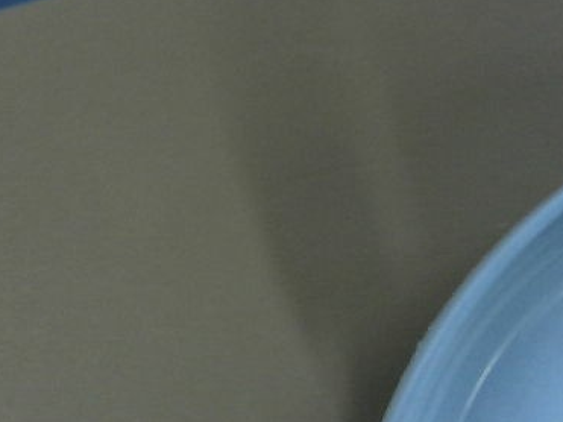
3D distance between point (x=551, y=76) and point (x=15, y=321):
0.139 m
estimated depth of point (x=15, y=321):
0.163 m
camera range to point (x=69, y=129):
0.160 m
